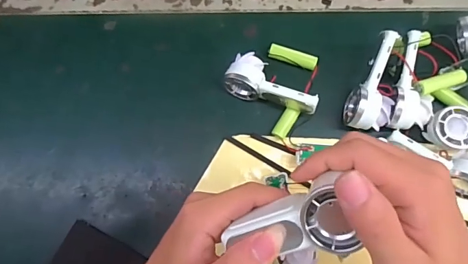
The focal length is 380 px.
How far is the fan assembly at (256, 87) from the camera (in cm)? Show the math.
Opposite edges: (233, 61), (312, 114)
Actual span ~ 9.4 cm
Apparent span = sqrt((312 - 233)**2 + (114 - 61)**2) = 95 px
Depth = focal length * actual span / apparent span = 380 * 9.4 / 95 = 37.6 cm
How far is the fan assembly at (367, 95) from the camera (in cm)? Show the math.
Opposite edges: (384, 30), (364, 131)
Actual span ~ 9.7 cm
Apparent span = sqrt((384 - 364)**2 + (131 - 30)**2) = 103 px
Depth = focal length * actual span / apparent span = 380 * 9.7 / 103 = 35.8 cm
